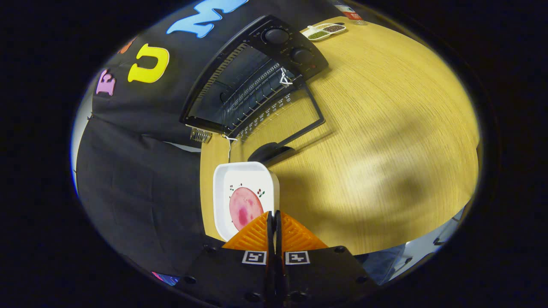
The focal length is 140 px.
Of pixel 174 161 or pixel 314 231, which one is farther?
pixel 174 161

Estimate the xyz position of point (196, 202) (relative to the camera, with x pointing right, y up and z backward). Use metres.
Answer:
(-0.509, -0.310, -0.739)

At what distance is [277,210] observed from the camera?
14.1 centimetres

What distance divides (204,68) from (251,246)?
30.1cm

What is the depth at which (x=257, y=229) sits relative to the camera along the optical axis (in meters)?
0.107

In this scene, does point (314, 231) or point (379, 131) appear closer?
point (379, 131)

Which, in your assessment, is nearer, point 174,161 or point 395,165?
point 395,165

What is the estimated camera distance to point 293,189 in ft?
0.799

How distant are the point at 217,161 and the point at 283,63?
1.466 ft

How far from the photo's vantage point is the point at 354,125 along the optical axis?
18.0cm

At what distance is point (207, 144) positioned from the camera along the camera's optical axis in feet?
2.083

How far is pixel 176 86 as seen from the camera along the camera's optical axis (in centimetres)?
52.9

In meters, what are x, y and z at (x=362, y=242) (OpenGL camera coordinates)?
(0.122, -0.137, -0.139)

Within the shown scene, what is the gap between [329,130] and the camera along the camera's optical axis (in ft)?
0.689

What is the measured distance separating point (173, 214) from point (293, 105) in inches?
33.83

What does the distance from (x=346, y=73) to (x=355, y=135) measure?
0.473ft

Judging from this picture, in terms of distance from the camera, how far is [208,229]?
512 mm
